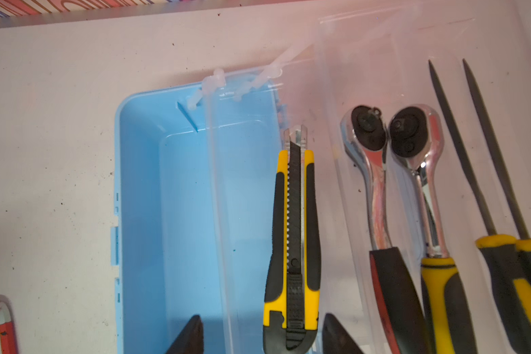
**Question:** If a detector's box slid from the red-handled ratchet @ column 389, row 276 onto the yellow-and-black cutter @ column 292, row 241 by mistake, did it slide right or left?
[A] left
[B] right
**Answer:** [A] left

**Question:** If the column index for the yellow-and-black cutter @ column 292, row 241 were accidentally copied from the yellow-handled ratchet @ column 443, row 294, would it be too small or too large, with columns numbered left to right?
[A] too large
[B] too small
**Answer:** [A] too large

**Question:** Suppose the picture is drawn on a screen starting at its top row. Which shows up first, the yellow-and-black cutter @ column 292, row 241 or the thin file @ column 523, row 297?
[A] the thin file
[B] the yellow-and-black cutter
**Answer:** [B] the yellow-and-black cutter

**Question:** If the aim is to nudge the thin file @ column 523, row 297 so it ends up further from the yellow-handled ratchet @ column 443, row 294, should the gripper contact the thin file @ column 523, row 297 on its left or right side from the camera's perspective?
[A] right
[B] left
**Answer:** [B] left

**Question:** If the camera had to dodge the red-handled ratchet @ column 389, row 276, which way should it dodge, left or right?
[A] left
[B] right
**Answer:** [A] left

